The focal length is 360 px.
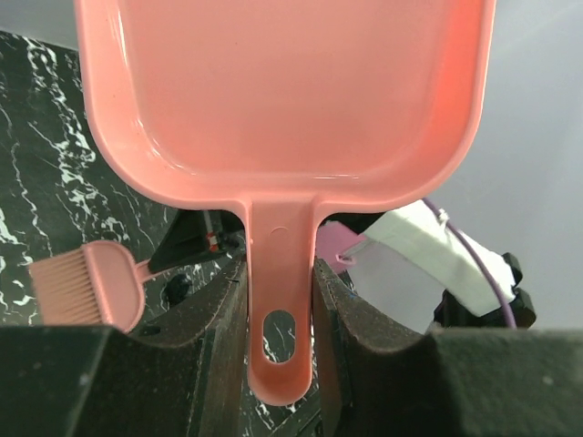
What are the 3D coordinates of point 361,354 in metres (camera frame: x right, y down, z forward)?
(0.012, 0.021, 0.056)

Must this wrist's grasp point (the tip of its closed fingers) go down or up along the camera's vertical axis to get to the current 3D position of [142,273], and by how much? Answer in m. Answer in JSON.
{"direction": "down", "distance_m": 0.044}

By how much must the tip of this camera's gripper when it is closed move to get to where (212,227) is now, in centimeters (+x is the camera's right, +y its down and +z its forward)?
(-7.7, -1.2, 24.1)

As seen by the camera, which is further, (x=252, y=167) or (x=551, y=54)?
(x=551, y=54)

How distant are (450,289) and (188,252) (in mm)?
305

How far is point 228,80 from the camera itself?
0.146 m

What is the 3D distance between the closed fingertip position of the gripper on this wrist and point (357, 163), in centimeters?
5.4

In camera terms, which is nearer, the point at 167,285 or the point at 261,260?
the point at 261,260

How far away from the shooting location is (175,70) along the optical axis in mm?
144

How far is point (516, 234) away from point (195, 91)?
785mm

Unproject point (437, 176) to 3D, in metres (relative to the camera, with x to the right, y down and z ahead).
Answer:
(0.055, -0.016, 0.128)

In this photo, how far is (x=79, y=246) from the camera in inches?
18.27

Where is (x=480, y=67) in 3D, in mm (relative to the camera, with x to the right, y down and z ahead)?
(66, -52, 119)

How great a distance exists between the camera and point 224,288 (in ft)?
0.342

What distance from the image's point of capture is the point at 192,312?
8.6 cm

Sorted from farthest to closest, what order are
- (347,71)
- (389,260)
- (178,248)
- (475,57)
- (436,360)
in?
(389,260) > (178,248) > (347,71) > (475,57) > (436,360)

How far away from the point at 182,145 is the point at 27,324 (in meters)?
0.366

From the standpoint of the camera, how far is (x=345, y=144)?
151 mm

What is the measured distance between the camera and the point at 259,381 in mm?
142

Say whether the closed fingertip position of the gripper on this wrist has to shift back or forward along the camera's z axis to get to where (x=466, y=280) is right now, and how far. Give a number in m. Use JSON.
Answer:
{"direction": "forward", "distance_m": 0.248}

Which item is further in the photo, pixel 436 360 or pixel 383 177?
pixel 383 177

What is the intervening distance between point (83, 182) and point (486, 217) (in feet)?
2.517

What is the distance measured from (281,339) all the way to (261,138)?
1.867ft

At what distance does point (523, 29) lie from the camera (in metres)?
0.690

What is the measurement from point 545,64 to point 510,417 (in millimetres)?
866

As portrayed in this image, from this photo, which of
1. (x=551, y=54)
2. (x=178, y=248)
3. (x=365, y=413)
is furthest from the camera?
(x=551, y=54)

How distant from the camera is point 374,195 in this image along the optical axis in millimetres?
139
